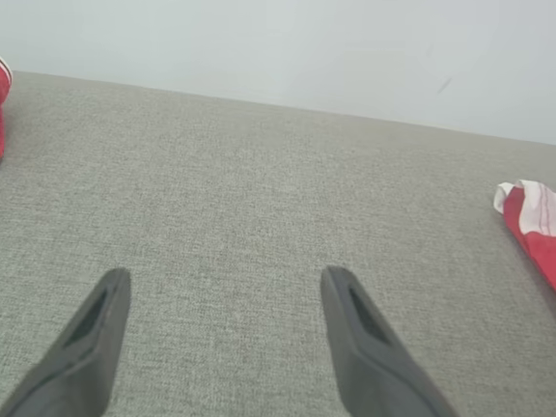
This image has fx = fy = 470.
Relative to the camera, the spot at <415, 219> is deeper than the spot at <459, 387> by 9cm.
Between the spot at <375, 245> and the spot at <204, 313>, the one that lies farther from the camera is the spot at <375, 245>.
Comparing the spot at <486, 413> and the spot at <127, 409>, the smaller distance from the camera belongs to the spot at <127, 409>.
